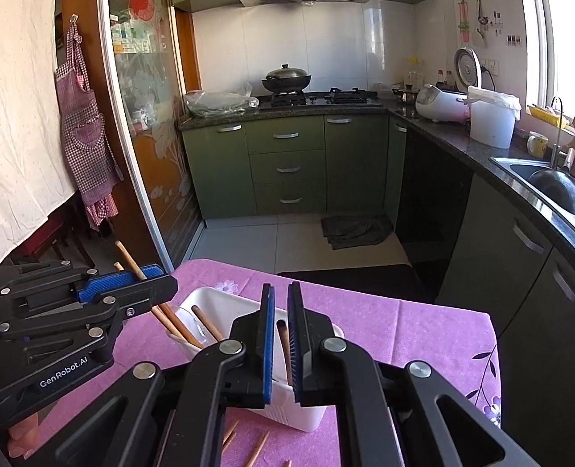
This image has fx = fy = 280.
The spot at pixel (x=65, y=96) sits 0.805 m from the camera.
From where the picture was taken, the spot at pixel (x=180, y=376) is about 0.071 m away.
In camera coordinates, the spot at pixel (x=458, y=336) has a depth of 0.333 m.
The straight-line distance between the spot at pixel (x=65, y=96) and the spot at pixel (x=178, y=276) is 1.082 m.
The range offset of the spot at pixel (x=189, y=216) beyond the spot at pixel (x=45, y=294) is 1.622 m.
The distance between the lens and the spot at pixel (x=178, y=276) is 0.500 m.
The spot at pixel (x=433, y=28) sits 1.309 m from the camera.
